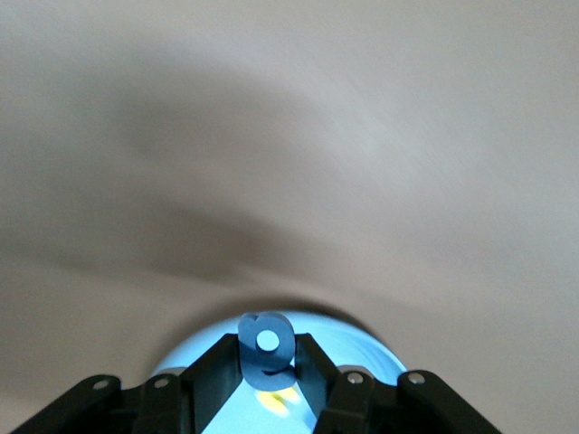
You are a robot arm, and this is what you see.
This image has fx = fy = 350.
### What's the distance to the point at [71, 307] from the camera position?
9.2 inches.

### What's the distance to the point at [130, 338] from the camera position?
9.5 inches.

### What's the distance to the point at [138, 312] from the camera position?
9.3 inches.

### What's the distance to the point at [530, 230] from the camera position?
9.2 inches.

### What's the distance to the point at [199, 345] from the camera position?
8.7 inches.

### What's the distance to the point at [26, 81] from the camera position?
7.7 inches.

